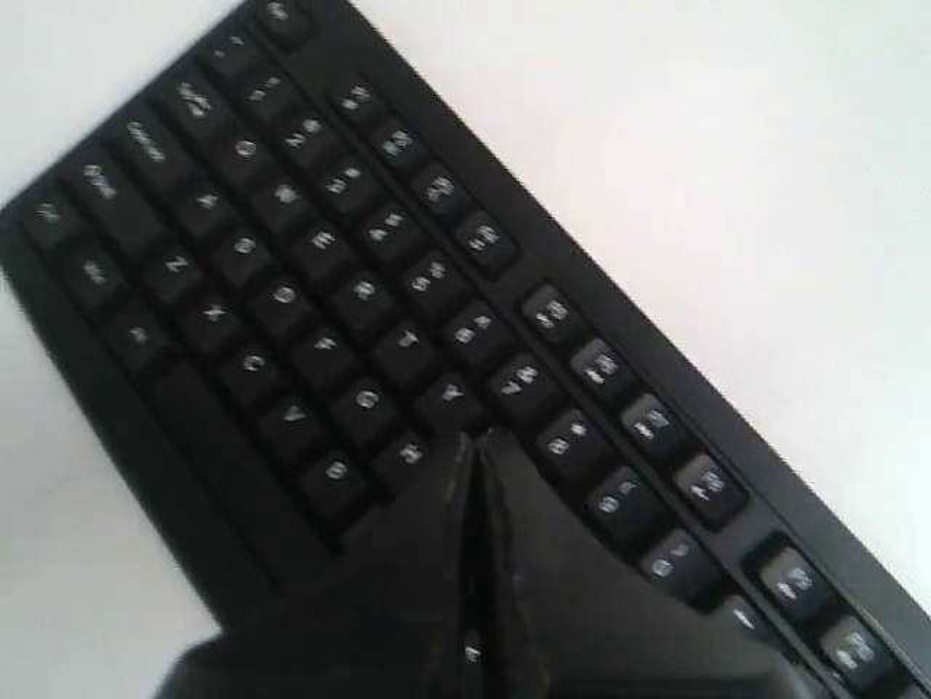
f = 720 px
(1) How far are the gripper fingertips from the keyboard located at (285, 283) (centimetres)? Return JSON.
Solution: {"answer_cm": 11.0}
